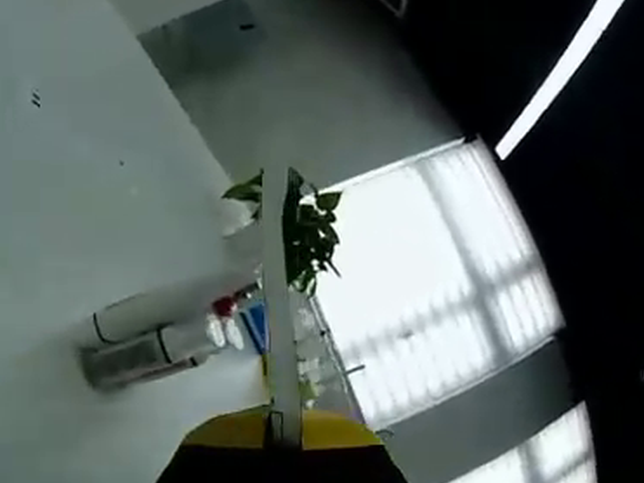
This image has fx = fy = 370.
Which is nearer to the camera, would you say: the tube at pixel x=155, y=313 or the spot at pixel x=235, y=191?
The tube at pixel x=155, y=313.
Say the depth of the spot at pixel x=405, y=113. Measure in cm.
Approx. 283 centimeters.
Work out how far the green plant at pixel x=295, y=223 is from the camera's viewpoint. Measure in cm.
Approx. 105 centimeters.
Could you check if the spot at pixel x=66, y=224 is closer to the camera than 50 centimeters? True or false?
True.
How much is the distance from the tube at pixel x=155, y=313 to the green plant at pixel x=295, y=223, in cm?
Approx. 82 centimeters.
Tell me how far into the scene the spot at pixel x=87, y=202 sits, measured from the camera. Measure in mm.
Approx. 344 millimeters.
